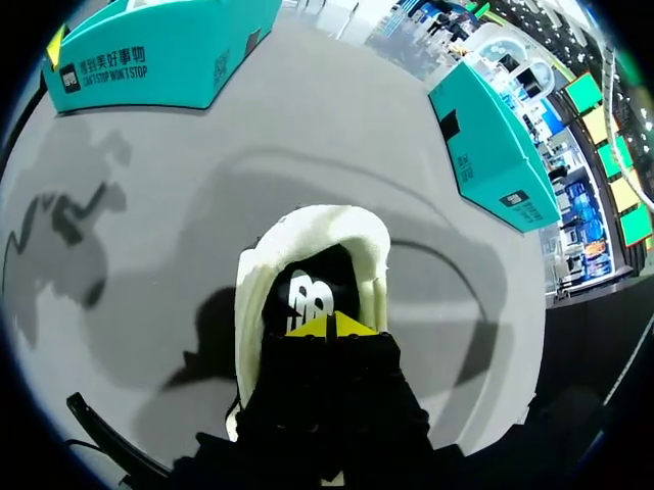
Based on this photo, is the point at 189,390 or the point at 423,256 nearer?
the point at 189,390

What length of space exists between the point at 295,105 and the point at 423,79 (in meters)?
0.46

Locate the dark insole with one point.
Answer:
[305, 294]

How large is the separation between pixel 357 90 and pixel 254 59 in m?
0.18

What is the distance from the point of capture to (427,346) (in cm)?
21.8

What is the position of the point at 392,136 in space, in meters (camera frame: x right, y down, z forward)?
(0.096, -0.150, 0.293)

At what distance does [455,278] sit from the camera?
0.865 ft

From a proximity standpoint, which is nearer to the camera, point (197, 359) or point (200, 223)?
point (197, 359)

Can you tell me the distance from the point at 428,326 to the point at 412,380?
0.07m

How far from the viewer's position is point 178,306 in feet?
0.46

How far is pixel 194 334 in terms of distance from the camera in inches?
5.46

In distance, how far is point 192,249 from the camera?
157 millimetres

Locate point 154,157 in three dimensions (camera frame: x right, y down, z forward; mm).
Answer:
(-179, -80, 158)

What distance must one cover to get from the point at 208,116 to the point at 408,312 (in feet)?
1.04

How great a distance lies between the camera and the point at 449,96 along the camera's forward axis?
13.51 inches

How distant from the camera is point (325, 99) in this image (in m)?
0.26

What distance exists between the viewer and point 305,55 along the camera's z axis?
28.6 cm

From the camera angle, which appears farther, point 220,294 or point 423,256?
point 423,256

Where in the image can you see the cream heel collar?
(312, 218)
